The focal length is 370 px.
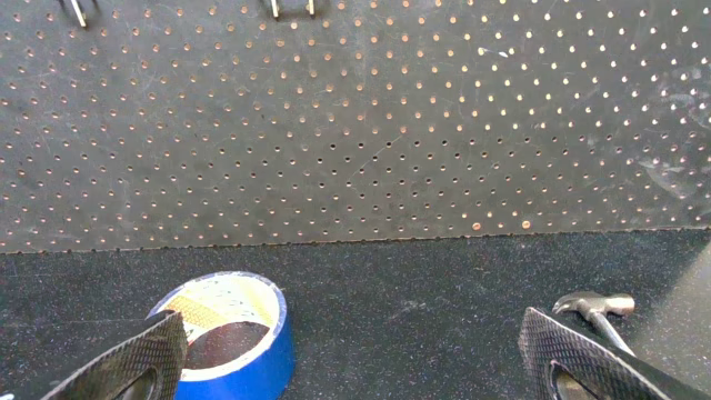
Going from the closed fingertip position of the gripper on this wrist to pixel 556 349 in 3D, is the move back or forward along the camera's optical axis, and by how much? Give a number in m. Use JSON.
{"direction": "back", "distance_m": 0.017}

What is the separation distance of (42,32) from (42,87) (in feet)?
0.153

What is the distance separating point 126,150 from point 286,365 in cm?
24.4

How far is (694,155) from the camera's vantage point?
13.27 inches

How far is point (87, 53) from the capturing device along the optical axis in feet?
0.961

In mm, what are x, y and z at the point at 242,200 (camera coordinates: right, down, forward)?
(-108, -3, 355)

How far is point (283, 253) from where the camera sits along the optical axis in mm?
364

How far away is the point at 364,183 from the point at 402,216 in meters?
0.052

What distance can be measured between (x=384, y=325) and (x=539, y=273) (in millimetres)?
152

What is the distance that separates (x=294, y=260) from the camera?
35.5 centimetres

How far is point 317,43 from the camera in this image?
0.292 metres

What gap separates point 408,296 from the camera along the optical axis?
0.309 m

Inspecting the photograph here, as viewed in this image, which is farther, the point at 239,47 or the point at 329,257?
the point at 329,257

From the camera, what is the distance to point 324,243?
0.376 meters

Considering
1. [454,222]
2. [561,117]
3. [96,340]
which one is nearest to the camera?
[96,340]

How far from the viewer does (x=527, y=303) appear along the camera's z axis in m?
0.296

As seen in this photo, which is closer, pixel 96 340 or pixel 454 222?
pixel 96 340

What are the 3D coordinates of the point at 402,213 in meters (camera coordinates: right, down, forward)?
(0.049, 0.010, 0.363)

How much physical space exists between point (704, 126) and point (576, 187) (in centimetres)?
11.6

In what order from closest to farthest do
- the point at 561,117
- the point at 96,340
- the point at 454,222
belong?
the point at 96,340, the point at 561,117, the point at 454,222

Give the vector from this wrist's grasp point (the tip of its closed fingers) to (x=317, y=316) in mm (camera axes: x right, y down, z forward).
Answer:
(-30, 61, 195)

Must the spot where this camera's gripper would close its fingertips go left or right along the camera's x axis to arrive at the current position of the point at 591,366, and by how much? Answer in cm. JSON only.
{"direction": "right", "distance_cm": 4.7}

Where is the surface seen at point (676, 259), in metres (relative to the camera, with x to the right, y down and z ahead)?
(0.301, 0.052, 0.337)

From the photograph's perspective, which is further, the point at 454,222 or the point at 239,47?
the point at 454,222

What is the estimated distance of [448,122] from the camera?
1.053 feet

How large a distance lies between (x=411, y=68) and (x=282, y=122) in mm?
119

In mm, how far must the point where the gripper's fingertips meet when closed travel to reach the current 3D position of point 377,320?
199
